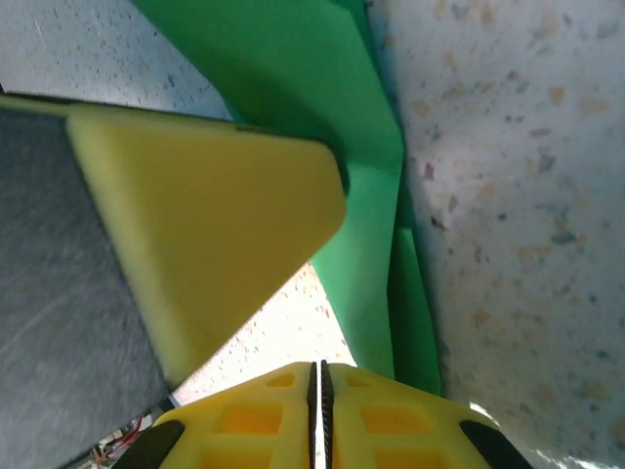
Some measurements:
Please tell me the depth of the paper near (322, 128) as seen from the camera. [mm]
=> roughly 82 millimetres
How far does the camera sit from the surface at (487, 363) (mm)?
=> roughly 75 millimetres
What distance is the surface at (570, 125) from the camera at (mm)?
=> roughly 52 millimetres
